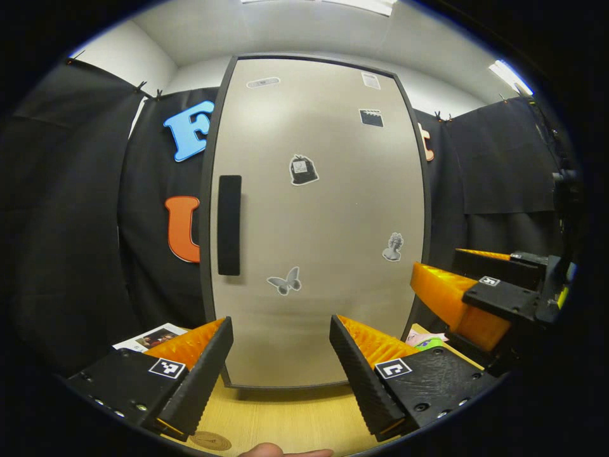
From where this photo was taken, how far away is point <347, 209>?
30.0 centimeters.
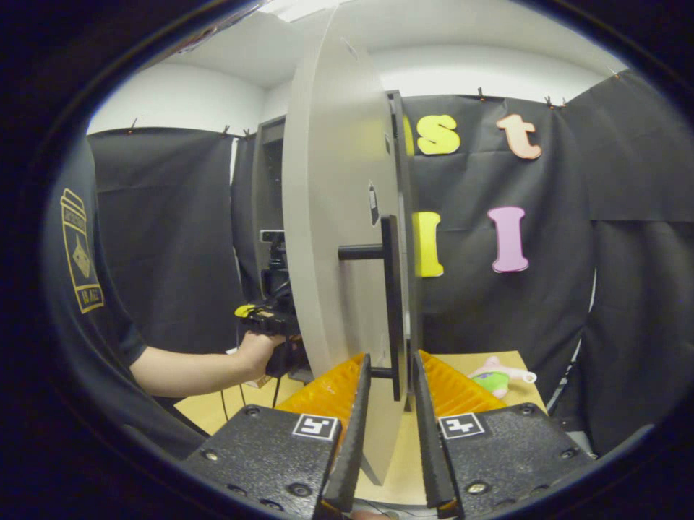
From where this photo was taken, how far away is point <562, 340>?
67.5 centimeters.
